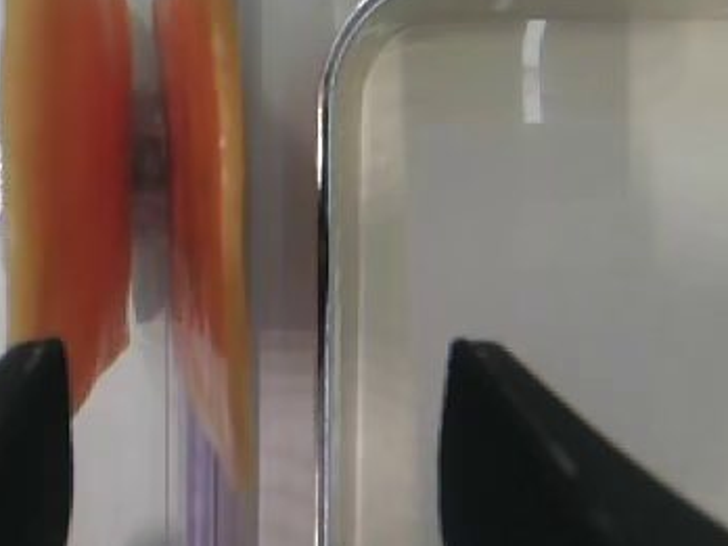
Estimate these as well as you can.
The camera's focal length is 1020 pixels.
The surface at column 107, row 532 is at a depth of 25.3 centimeters.
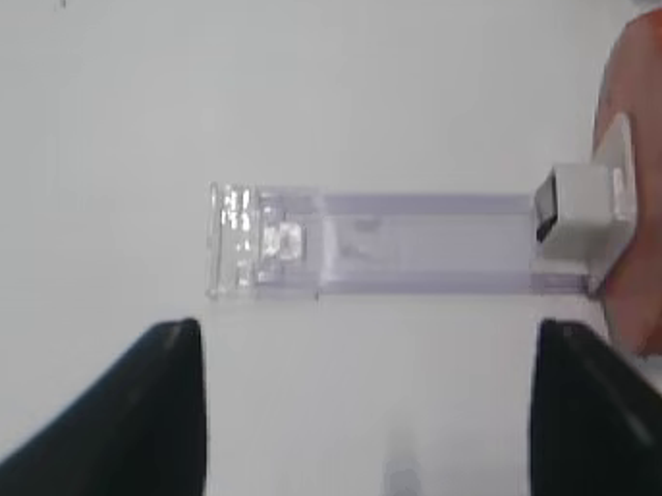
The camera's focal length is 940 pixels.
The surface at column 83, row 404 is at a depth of 9.7 centimeters.
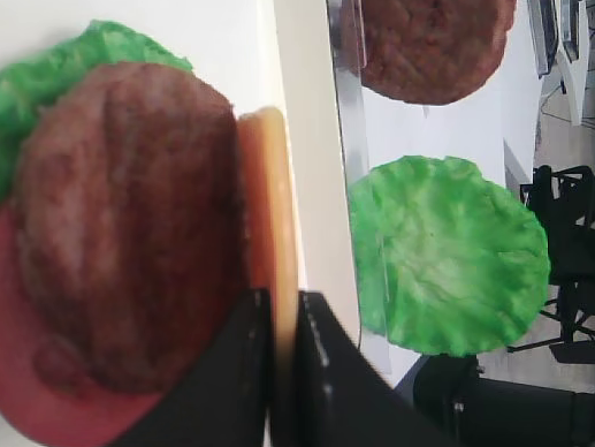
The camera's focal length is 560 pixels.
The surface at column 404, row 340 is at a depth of 34.0 centimeters.
